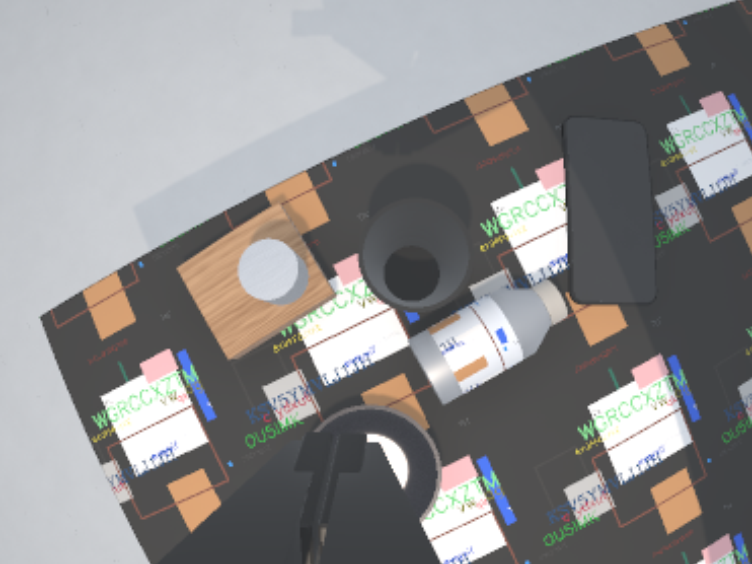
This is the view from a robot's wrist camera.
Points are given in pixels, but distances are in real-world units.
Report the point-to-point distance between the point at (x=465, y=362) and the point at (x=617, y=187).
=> 18.3 cm
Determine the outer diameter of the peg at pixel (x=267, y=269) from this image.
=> 3.8 cm
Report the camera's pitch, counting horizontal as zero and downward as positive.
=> 84 degrees
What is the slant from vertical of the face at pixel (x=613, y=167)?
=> 90 degrees
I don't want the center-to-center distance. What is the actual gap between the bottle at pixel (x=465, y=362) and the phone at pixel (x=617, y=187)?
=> 1.7 cm
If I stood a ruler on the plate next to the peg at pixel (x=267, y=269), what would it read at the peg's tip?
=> 4.5 cm
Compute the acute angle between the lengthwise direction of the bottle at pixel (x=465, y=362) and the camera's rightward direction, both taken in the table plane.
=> 29 degrees
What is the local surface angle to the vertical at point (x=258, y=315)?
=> 90 degrees
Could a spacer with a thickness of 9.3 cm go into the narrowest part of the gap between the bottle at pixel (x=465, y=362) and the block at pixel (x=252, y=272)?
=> no
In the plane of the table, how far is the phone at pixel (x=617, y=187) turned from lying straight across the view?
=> 90 degrees
